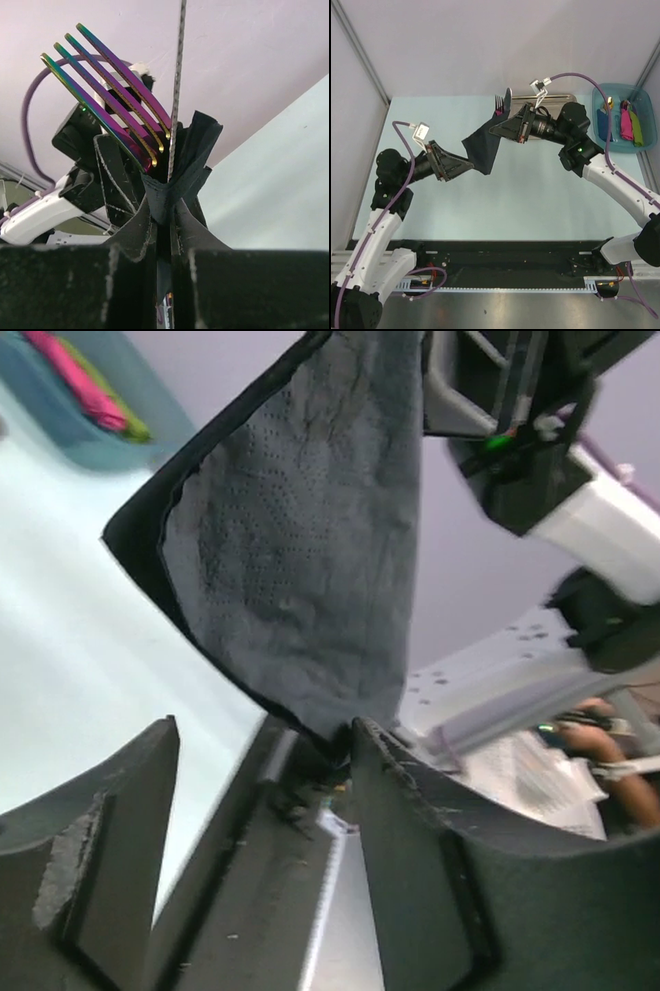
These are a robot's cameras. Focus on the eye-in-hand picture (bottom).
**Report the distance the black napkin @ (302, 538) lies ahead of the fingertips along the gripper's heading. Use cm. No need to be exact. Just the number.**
3

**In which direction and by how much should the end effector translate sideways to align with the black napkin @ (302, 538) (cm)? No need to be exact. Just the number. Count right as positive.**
1

